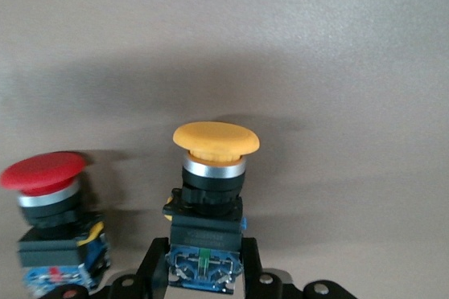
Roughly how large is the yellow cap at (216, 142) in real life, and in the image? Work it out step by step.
Actual size ≈ 3.9 cm
Edges: (173, 138), (259, 146)
Size in pixels = √((259 - 173)² + (146 - 138)²) = 86 px
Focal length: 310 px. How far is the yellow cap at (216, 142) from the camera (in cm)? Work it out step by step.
Depth = focal length · actual size / size in pixels = 310 · 3.9 / 86 = 14.1 cm
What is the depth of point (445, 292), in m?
0.182
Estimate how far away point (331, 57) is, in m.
0.152
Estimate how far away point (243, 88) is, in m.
0.159
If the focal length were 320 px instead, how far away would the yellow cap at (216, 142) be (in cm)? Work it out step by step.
Depth = focal length · actual size / size in pixels = 320 · 3.9 / 86 = 14.5 cm
